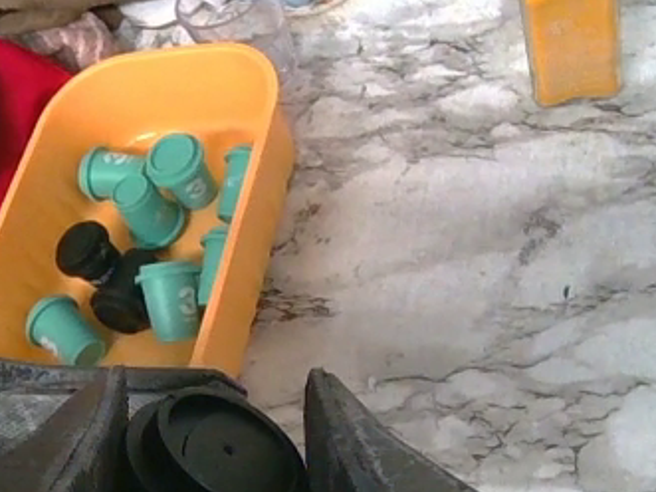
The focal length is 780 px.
the depth at point [454, 237]? Report lengths in inches. Reply in plain English. The distance from the camera to point [454, 237] is 16.5 inches.
From where the camera is, is point [597, 161] the more distant one compared to the storage basket near [125, 100]? Yes or no? No
Which one is closer up, point [36, 320] or point [623, 377]? Reply in plain English. Of the two, point [36, 320] and point [623, 377], the one nearest the camera is point [623, 377].
Which one is closer up, point [512, 125] or point [345, 447]? Reply in plain English. Comparing point [512, 125] with point [345, 447], the nearer to the camera is point [345, 447].
distance camera point [115, 92]
Report lengths in inches. Reply in plain English. The estimated depth of point [115, 92] from the camera is 19.4 inches.
What's the 3D distance the storage basket near [125, 100] to point [623, 377]? Report lengths in inches. Reply in plain English. Between the storage basket near [125, 100] and point [623, 377], the distance is 13.1 inches.
